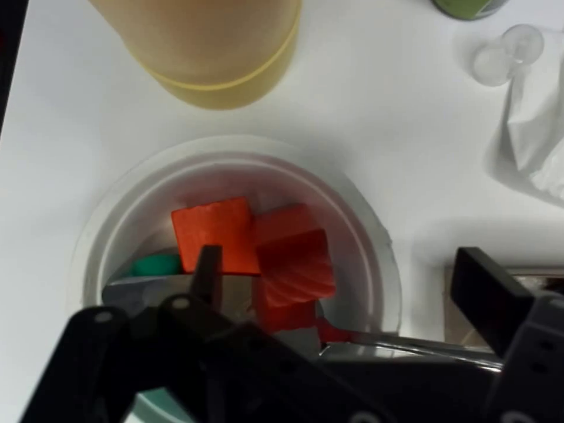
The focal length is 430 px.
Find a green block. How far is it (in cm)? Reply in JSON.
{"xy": [156, 264], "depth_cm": 22.3}
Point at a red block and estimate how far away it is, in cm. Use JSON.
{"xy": [294, 252], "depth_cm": 17.8}
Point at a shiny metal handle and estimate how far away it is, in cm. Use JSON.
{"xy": [422, 346], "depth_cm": 17.0}
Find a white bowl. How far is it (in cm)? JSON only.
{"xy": [240, 144], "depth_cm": 19.7}
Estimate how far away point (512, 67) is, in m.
0.25
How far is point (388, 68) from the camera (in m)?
0.26
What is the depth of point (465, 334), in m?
0.24
